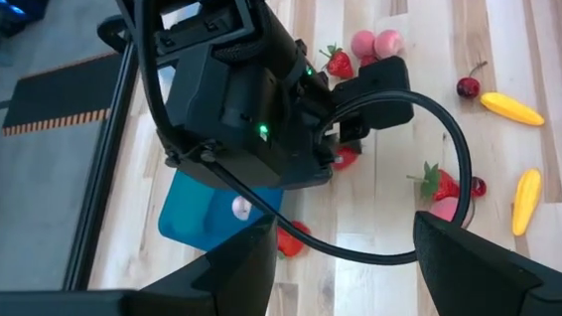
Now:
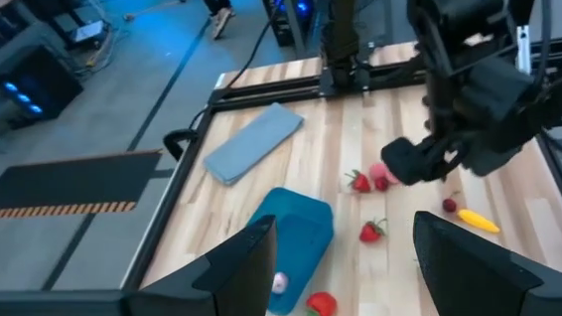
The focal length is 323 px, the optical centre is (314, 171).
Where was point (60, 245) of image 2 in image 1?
[86, 154]
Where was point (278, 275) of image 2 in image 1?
[238, 201]
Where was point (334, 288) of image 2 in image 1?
[306, 215]
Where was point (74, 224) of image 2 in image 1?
[93, 131]
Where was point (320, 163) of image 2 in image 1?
hidden
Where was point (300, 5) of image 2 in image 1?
out of view
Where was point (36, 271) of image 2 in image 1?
[74, 179]
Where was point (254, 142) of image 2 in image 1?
hidden
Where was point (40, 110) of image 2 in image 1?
[22, 11]
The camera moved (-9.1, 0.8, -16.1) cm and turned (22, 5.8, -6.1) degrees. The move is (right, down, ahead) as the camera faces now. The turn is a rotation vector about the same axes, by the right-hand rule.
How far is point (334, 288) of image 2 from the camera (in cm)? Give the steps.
Match in image 1: (306, 215)
Lens distortion: small
With the camera's turn undone = (306, 215) rotated by (-22, -5.8, 6.1) degrees = (257, 353)
Shift in x = 257 - 334 = -77 px
Pixels from centre = 257 - 314 = -57 px
Depth = (focal length · move right - pixels from centre · move ahead) / shift = (323 · (-9.1) - (-57) · (-16.1)) / (-77) = (-2939.3 - 917.7) / (-77) = -3857 / (-77) = 50.1 cm
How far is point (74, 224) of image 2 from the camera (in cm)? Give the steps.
Match in image 1: (93, 131)
Lens distortion: small
With the camera's turn undone = (93, 131) rotated by (-22, -5.8, 6.1) degrees = (37, 231)
Shift in x = 37 - 74 = -37 px
Pixels from centre = 37 - 314 = -277 px
Depth = (focal length · move right - pixels from centre · move ahead) / shift = (323 · (-9.1) - (-277) · (-16.1)) / (-37) = (-2939.3 - 4459.7) / (-37) = -7399 / (-37) = 200.0 cm
